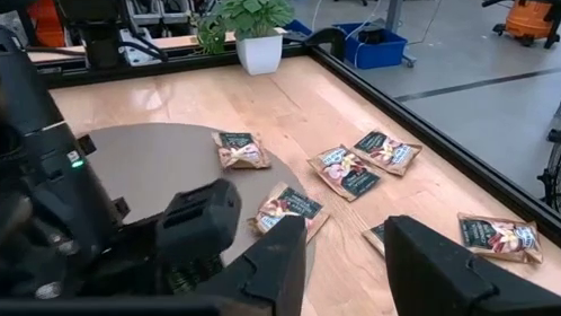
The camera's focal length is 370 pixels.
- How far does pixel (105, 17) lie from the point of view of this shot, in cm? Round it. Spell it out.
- fifty-six centimetres
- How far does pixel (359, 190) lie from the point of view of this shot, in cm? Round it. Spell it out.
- forty centimetres
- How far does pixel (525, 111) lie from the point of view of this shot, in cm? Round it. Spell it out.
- two hundred twenty-two centimetres
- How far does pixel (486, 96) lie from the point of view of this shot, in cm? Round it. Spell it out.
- two hundred thirty-eight centimetres
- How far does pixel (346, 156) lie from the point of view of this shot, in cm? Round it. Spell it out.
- forty-four centimetres
